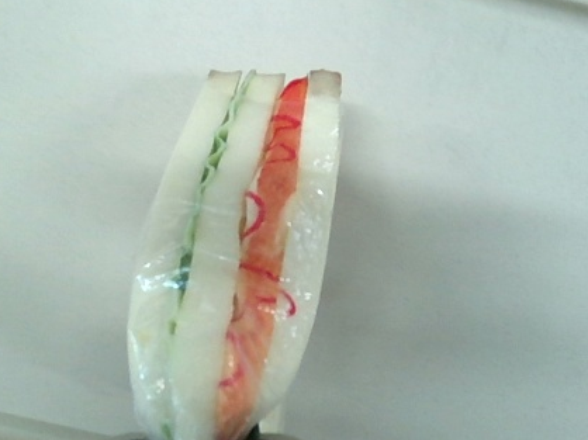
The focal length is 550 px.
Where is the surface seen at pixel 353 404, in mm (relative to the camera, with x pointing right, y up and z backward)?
(29, -90, -266)

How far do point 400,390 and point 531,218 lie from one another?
0.10 m

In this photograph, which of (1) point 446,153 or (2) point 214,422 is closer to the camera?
(2) point 214,422

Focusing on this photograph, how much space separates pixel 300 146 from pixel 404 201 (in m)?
0.08

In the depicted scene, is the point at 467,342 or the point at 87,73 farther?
the point at 467,342

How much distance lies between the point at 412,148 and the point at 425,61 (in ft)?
0.12

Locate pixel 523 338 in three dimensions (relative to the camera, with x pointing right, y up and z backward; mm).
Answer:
(106, -55, -258)

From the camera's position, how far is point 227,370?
0.440 ft

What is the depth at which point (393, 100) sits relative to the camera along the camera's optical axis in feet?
0.76

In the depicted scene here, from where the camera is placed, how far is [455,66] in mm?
227

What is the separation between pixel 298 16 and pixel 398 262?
0.11m

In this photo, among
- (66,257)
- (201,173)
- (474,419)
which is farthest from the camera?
(474,419)

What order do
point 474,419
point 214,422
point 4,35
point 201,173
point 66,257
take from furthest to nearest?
point 474,419
point 66,257
point 4,35
point 201,173
point 214,422

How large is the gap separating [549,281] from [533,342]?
30 millimetres

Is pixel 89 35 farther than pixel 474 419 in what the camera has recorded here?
No

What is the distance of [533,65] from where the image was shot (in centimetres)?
22.7

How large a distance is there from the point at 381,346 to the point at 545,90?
0.13 meters

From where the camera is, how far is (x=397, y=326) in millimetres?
256

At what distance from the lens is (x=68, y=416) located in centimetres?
26.6

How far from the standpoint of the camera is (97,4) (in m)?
0.22

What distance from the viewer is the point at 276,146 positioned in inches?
6.77

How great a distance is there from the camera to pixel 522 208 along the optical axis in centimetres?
24.2

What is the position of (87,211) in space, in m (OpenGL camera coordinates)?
(-0.093, 0.004, -0.240)
